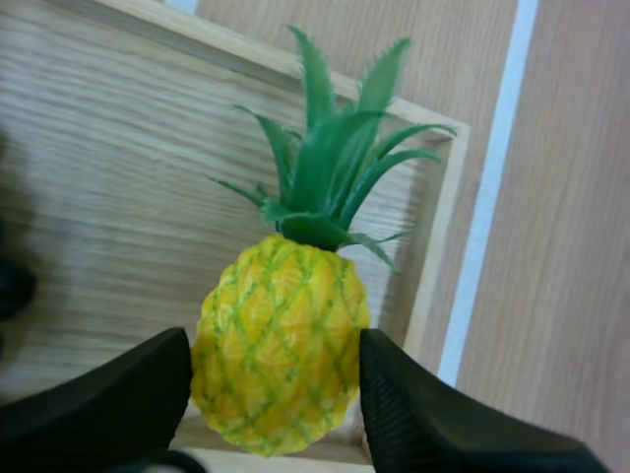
How far is the yellow pineapple seen at (282,360) from me, looking through this camera?
=> Approximately 10.6 centimetres.
How far is the surface at (193,62) from me, looking through this camera?
=> Approximately 14.8 centimetres.
How far is the surface at (567,189) from me, looking through this camera?
=> Approximately 21.4 centimetres.
How far is the surface at (117,172) from me, looking through this camera?
=> Approximately 14.4 centimetres.
How far is the surface at (292,441) from me, looking through this camera?
=> Approximately 11.4 centimetres.
How far is the surface at (616,245) from me, looking through this camera?
=> Approximately 22.5 centimetres.
Along the viewing direction, how far away is the surface at (7,283)?
=> Approximately 11.9 centimetres.
Would you say the surface at (128,199) sits under 7 centimetres away from the camera?
=> No.
